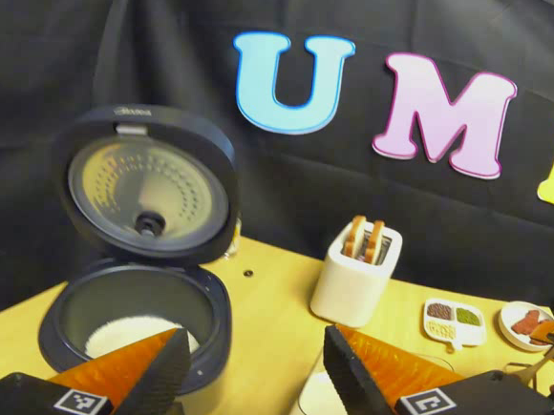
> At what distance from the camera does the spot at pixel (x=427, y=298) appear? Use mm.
Approx. 654 mm
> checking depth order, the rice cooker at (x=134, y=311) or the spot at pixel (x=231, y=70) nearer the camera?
The rice cooker at (x=134, y=311)
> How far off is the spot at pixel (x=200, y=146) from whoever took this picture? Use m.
Approx. 0.278 m
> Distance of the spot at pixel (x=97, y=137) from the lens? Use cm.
Approx. 26.1 cm
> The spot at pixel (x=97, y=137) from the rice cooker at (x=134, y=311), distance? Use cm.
Approx. 30.2 cm
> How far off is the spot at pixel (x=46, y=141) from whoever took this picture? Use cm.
Approx. 71.7 cm
